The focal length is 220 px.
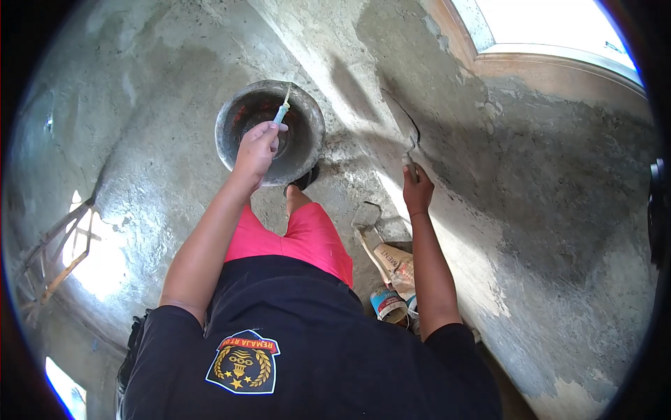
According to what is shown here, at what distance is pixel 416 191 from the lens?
51.1 centimetres

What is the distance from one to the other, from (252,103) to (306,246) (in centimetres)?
43.8

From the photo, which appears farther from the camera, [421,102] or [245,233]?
[245,233]

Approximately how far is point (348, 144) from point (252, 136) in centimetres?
91.3

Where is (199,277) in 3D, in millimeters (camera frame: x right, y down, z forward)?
(-213, 99, 279)

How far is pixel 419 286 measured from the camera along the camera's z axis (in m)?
0.430

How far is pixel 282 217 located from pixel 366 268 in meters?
0.807

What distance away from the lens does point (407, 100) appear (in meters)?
0.430

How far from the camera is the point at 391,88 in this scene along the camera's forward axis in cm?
44.4

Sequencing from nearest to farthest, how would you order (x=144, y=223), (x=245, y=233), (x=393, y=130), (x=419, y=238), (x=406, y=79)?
(x=406, y=79), (x=419, y=238), (x=245, y=233), (x=393, y=130), (x=144, y=223)

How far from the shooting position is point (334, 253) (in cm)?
60.8

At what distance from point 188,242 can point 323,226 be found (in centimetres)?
46.8

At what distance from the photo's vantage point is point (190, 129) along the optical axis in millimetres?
907

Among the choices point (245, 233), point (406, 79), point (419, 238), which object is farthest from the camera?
point (245, 233)

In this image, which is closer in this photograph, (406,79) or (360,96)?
(406,79)

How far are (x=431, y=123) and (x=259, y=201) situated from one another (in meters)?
1.046

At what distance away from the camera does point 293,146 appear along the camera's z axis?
68.4cm

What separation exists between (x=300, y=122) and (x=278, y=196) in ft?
2.231

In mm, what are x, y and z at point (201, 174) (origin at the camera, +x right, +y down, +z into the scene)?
(-763, -225, 1039)

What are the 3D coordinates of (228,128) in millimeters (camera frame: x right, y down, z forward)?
(-290, -232, 497)

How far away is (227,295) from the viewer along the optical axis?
14.15 inches

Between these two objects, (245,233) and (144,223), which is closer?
(245,233)

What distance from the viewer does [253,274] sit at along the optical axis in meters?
0.387
